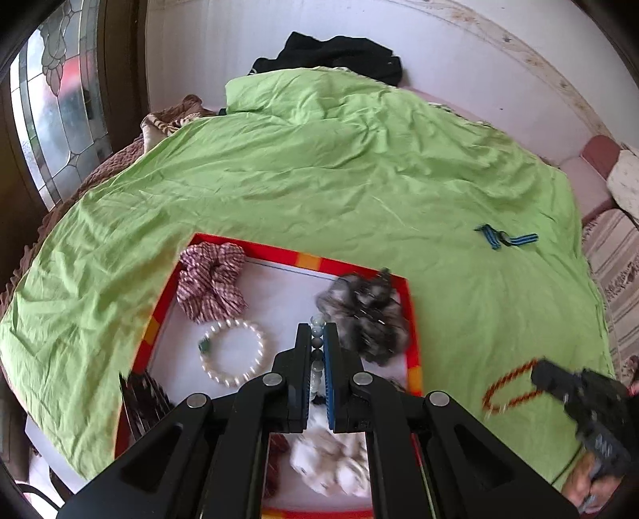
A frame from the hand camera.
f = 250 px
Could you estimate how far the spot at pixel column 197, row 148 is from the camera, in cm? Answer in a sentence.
The range from the camera to the spot at pixel column 197, row 148 is 40.3 cm.
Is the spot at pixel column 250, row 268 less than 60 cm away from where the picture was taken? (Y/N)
Y.
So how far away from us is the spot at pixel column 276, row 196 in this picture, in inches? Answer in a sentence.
The depth of the spot at pixel column 276, row 196 is 14.5 in.
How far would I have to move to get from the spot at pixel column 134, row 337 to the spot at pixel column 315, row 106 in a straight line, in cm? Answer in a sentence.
A straight line from the spot at pixel column 134, row 337 to the spot at pixel column 315, row 106 would be 54.9 cm long.
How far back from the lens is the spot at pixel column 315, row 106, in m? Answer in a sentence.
Along the camera's viewing axis, the spot at pixel column 315, row 106 is 0.472 m out.
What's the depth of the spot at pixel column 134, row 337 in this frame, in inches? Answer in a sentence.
From the viewpoint of this photo, the spot at pixel column 134, row 337 is 7.6 in away.
